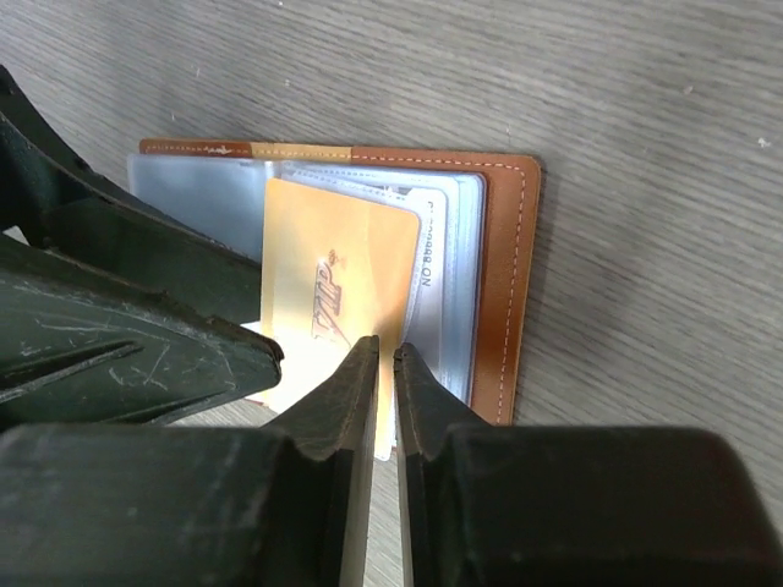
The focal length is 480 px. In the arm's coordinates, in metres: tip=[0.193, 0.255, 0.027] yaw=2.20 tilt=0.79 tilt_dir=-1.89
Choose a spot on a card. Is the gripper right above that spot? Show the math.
Card: at (338, 251)
Spot straight below the gripper: (385, 350)
Offset right in the image ≈ -0.016 m
Offset up in the image ≈ 0.030 m
Image right, in the arm's axes = (cos(yaw), sin(yaw)) = (cos(2.20), sin(2.20)) = (-0.589, 0.808)
Image up, in the arm's axes = (-sin(yaw), cos(yaw)) = (-0.808, -0.589)
Move = offset right × image right + offset up × image up = -0.016 × (-0.589, 0.808) + 0.030 × (-0.808, -0.589) = (-0.015, -0.031) m
Goal = tip + move = (0.193, 0.255) + (-0.015, -0.031) = (0.178, 0.224) m
Length of the move = √((-0.015)² + (-0.031)²) = 0.034 m
Lined up (within 0.02 m)? 0.034 ≥ 0.02, so no
